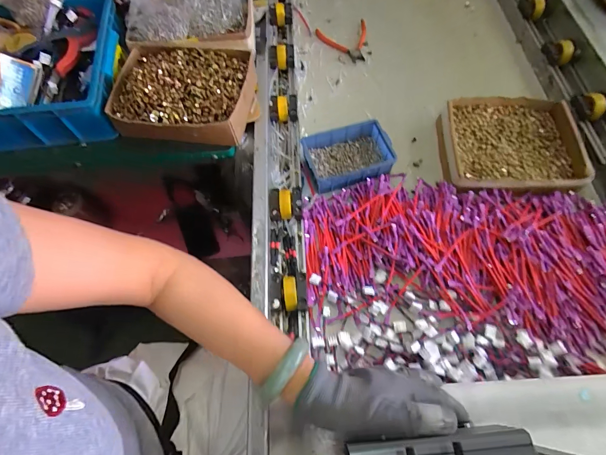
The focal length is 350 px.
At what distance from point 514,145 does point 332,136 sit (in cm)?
31.8

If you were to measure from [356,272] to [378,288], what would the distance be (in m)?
0.042

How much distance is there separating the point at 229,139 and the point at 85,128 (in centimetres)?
23.8

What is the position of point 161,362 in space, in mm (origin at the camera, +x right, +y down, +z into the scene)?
(-219, 210, 536)

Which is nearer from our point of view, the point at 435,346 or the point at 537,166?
the point at 435,346

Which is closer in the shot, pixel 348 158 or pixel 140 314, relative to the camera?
pixel 348 158

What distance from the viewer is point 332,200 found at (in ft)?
1.946

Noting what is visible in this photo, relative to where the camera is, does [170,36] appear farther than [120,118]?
Yes

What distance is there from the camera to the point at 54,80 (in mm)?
554

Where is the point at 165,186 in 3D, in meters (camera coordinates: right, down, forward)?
(-0.369, -0.112, 0.928)

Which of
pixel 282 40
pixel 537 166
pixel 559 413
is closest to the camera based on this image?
pixel 559 413

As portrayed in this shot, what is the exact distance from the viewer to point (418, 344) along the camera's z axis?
45.1 centimetres

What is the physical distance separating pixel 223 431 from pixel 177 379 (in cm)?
10.0

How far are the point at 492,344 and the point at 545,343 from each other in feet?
0.232

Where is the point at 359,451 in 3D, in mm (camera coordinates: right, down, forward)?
(46, 180, 278)

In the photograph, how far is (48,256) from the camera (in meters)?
0.261

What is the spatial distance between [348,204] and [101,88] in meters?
0.454

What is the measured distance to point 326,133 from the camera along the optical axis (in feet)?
2.011

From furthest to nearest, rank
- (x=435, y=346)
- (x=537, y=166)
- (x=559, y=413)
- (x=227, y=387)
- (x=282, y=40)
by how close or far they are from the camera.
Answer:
1. (x=282, y=40)
2. (x=537, y=166)
3. (x=227, y=387)
4. (x=435, y=346)
5. (x=559, y=413)

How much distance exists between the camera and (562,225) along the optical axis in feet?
1.708

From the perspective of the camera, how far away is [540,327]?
0.480 meters

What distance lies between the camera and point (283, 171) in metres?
0.597

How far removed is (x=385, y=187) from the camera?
1.914 feet
